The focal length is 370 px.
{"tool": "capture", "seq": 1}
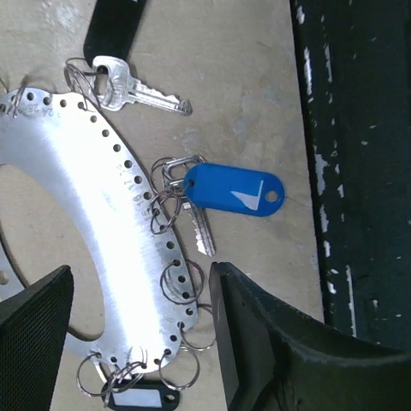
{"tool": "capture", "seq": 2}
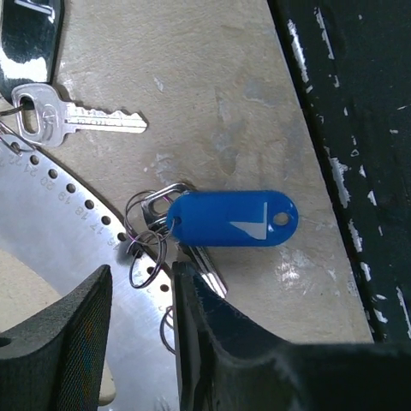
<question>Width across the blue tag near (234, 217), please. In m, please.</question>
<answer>0.022</answer>
